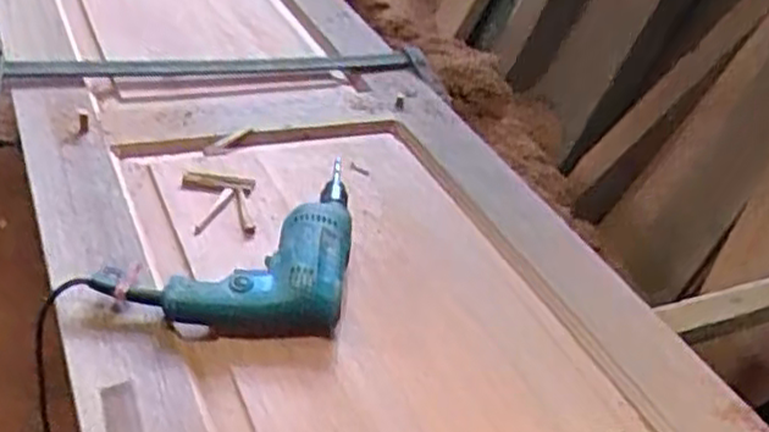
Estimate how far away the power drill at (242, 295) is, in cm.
85.1
